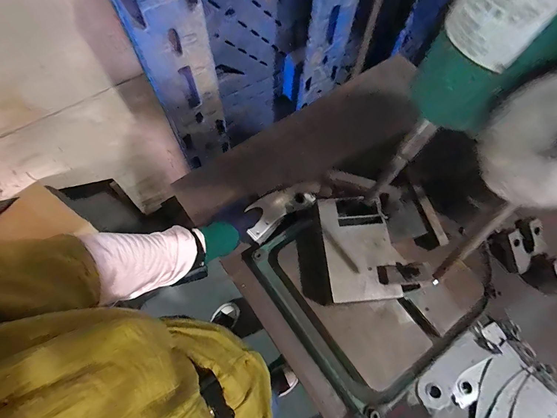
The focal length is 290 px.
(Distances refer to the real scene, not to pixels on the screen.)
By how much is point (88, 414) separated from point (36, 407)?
0.028 m

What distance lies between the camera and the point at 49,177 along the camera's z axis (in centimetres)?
87.3

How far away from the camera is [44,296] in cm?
24.9

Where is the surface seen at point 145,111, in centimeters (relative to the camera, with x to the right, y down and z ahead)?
(-41.4, -30.3, 91.2)

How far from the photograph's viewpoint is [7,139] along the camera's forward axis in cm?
71.6

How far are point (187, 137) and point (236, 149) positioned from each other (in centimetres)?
20.4

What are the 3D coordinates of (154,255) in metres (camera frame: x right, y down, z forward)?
(-0.181, 0.068, 0.426)

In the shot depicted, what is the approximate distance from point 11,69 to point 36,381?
28.61 inches

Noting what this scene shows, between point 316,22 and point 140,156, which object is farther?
point 140,156

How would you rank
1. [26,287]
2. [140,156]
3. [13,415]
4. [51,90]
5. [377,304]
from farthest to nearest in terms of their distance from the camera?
[140,156] → [51,90] → [377,304] → [26,287] → [13,415]

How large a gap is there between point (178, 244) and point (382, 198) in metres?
0.360

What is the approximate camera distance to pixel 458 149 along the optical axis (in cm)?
55.2

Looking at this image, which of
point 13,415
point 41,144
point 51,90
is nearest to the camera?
point 13,415

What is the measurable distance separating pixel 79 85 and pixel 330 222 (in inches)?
27.19

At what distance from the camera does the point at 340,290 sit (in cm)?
47.9

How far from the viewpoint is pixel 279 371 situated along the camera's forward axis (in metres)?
1.186

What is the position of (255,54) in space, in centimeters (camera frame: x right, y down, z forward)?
(-7.0, -46.8, 88.5)

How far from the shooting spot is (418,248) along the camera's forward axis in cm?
57.2

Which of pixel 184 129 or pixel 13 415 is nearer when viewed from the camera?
pixel 13 415

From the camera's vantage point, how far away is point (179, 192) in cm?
73.5

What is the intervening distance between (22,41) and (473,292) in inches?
40.47

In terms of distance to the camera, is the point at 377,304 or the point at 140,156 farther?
the point at 140,156

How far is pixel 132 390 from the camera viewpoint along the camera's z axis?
0.200 metres
